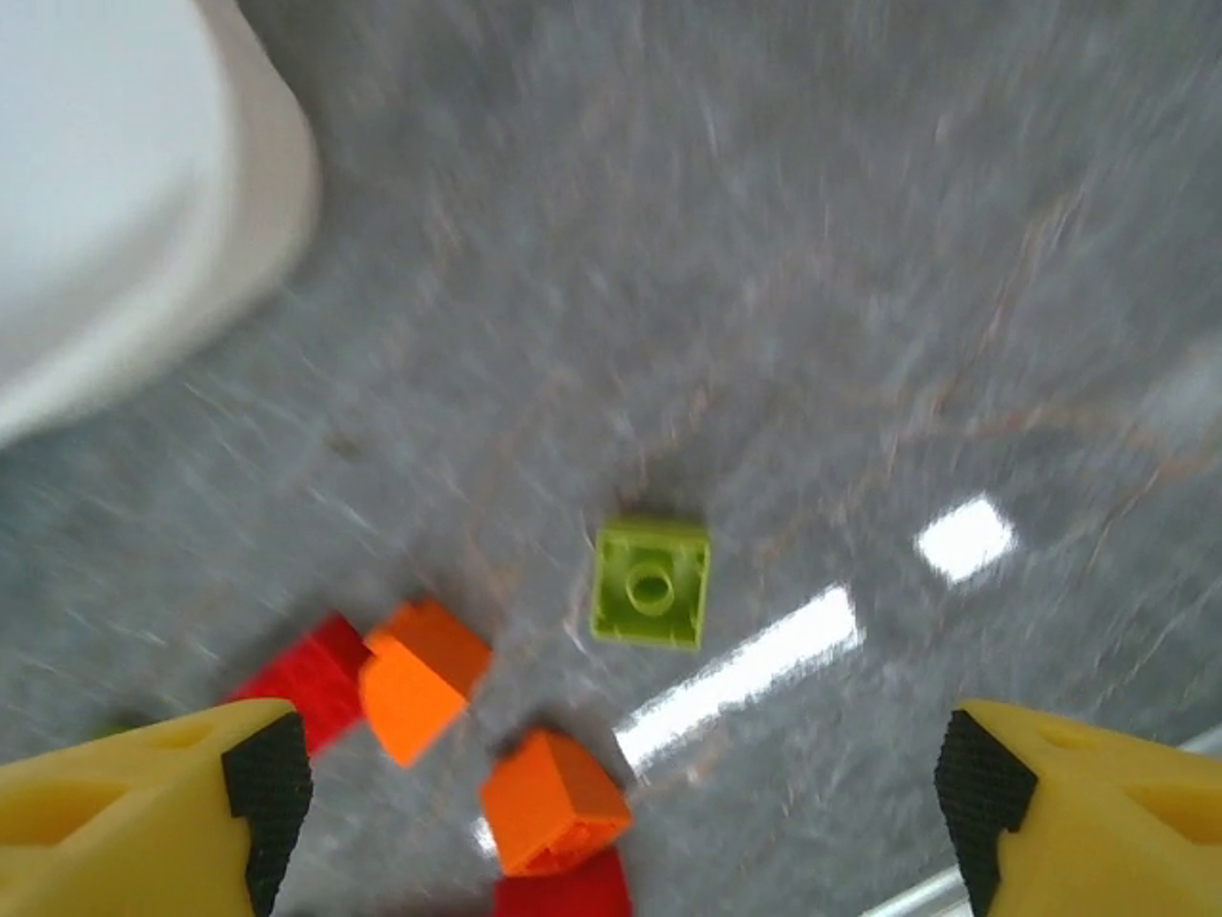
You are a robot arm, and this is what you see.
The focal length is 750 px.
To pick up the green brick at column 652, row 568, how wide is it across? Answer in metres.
0.032
